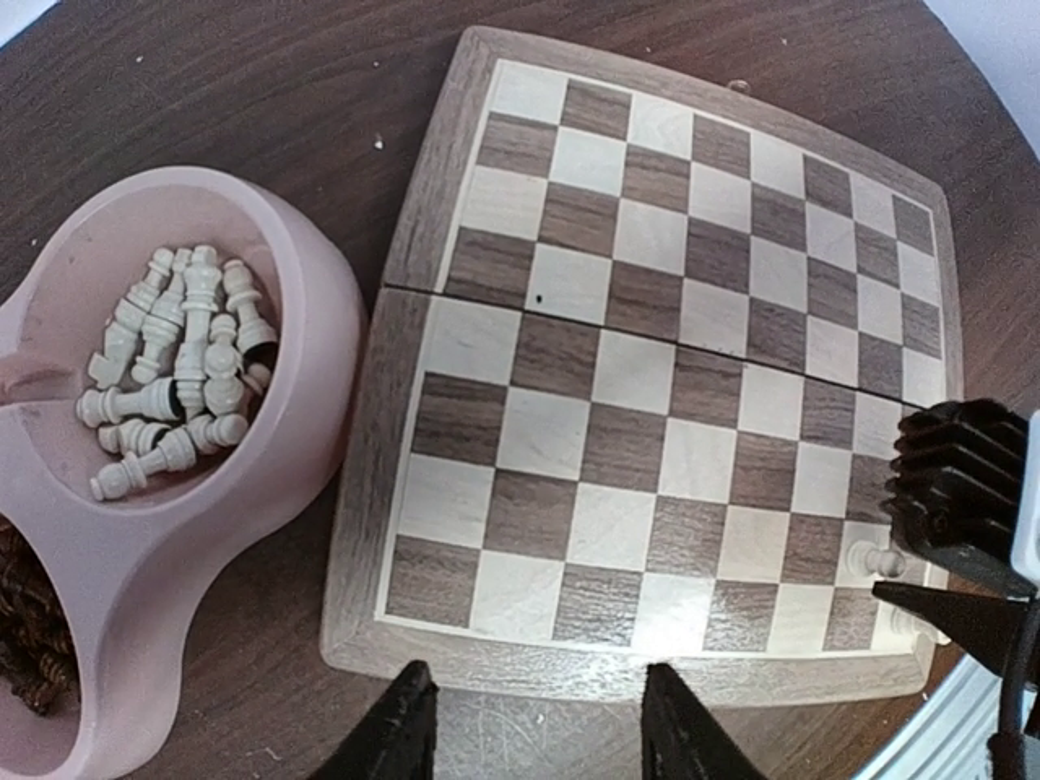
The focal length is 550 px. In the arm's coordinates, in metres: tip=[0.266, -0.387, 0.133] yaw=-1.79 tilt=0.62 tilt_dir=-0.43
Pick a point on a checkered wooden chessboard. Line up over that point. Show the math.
Checkered wooden chessboard: pixel (680, 320)
Where the gripper would land: (501, 600)
Error right in the picture ≈ 0.069 m
Error up in the picture ≈ 0.105 m
Picture right, in the arm's axes = (cos(yaw), sin(yaw)) = (cos(-1.79), sin(-1.79)) = (-0.217, -0.976)
Picture up, in the arm's axes = (-sin(yaw), cos(yaw)) = (0.976, -0.217)
Move = error right × picture right + error up × picture up = 0.069 × (-0.217, -0.976) + 0.105 × (0.976, -0.217) = (0.088, -0.090) m
Goal = tip + move = (0.266, -0.387) + (0.088, -0.090) = (0.354, -0.477) m
Length of the move = √(0.088² + (-0.090)²) = 0.126 m
Lined up before moving (within 0.02 m)? 0.126 ≥ 0.02, so no
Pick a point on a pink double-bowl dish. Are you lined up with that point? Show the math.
Pink double-bowl dish: pixel (132, 564)
Where the gripper would land: (501, 600)
Error right in the picture ≈ -0.130 m
Error up in the picture ≈ 0.007 m
Picture right, in the arm's axes = (cos(yaw), sin(yaw)) = (cos(-1.79), sin(-1.79)) = (-0.217, -0.976)
Picture up, in the arm's axes = (-sin(yaw), cos(yaw)) = (0.976, -0.217)
Move = error right × picture right + error up × picture up = -0.130 × (-0.217, -0.976) + 0.007 × (0.976, -0.217) = (0.035, 0.125) m
Goal = tip + move = (0.266, -0.387) + (0.035, 0.125) = (0.301, -0.262) m
Length of the move = √(0.035² + 0.125²) = 0.130 m
Lined up (within 0.02 m)? 0.130 ≥ 0.02, so no
